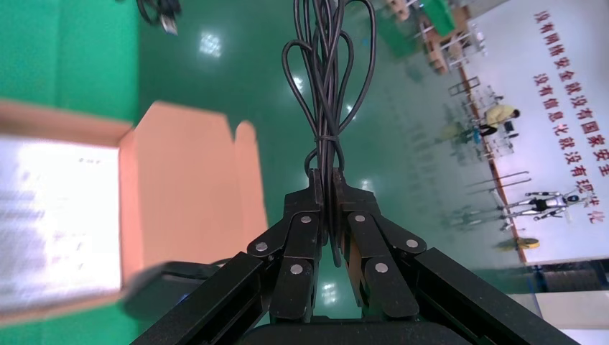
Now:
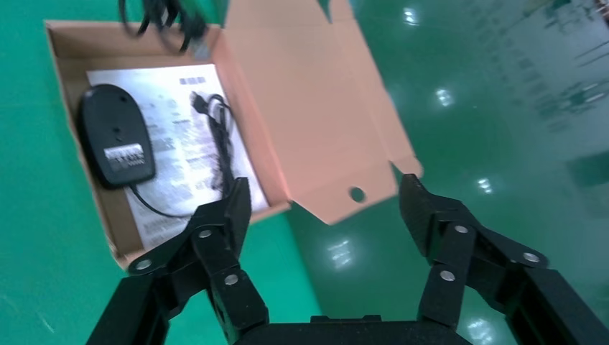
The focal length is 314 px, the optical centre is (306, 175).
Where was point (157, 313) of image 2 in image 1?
on the gripper
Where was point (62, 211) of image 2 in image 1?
out of view
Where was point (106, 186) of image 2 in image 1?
out of view
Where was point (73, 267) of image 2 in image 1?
out of view
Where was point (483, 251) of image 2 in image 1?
on the gripper
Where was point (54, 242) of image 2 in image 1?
out of view
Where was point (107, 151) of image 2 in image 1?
out of view
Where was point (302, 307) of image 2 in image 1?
out of view
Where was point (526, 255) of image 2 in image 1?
on the gripper
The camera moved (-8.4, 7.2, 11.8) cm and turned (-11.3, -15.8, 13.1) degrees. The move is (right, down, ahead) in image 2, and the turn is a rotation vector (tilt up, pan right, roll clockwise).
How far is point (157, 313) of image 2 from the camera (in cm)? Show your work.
Same point in image 1: it moves with the camera, so can't triangulate
Estimated depth ≈ 8.9 cm
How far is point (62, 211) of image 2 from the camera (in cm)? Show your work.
Same point in image 1: out of view, so can't triangulate
Estimated depth ≈ 28.1 cm
